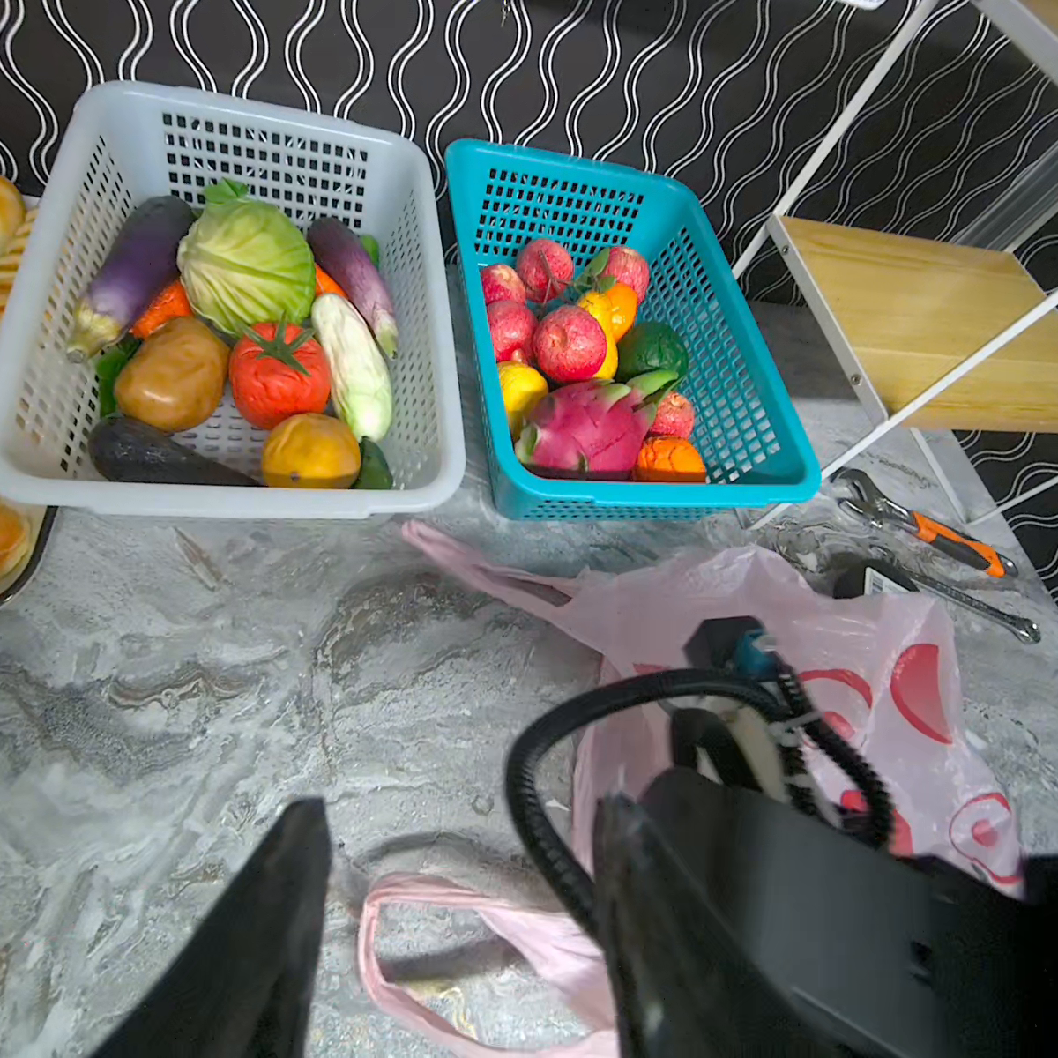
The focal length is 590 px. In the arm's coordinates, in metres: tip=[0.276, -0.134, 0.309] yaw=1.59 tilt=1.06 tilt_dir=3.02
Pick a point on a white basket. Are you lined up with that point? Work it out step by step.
White basket: at (219, 499)
Where the gripper would land, going straight down: (329, 887)
Error right in the picture: about -0.084 m
Error up in the picture: about 0.164 m
Picture right, in the arm's axes = (cos(yaw), sin(yaw)) = (cos(1.59), sin(1.59)) = (-0.019, 1.000)
Picture up, in the arm's axes = (-sin(yaw), cos(yaw)) = (-1.000, -0.019)
Move = error right * picture right + error up * picture up = -0.084 * (-0.019, 1.000) + 0.164 * (-1.000, -0.019) = (-0.162, -0.087) m
Target = tip + move = (0.276, -0.134) + (-0.162, -0.087) = (0.114, -0.221) m
Length of the move = sqrt((-0.162)^2 + (-0.087)^2) = 0.184 m
Lined up (within 0.02 m)? 0.184 >= 0.02, so no
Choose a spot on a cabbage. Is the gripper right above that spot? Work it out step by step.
Cabbage: at (246, 265)
Where the gripper would land, going straight down: (329, 887)
Error right in the picture: about -0.104 m
Error up in the picture: about 0.351 m
Picture right, in the arm's axes = (cos(yaw), sin(yaw)) = (cos(1.59), sin(1.59)) = (-0.019, 1.000)
Picture up, in the arm's axes = (-sin(yaw), cos(yaw)) = (-1.000, -0.019)
Move = error right * picture right + error up * picture up = -0.104 * (-0.019, 1.000) + 0.351 * (-1.000, -0.019) = (-0.349, -0.111) m
Target = tip + move = (0.276, -0.134) + (-0.349, -0.111) = (-0.073, -0.245) m
Length of the move = sqrt((-0.349)^2 + (-0.111)^2) = 0.366 m
Lined up (within 0.02 m)? 0.366 >= 0.02, so no
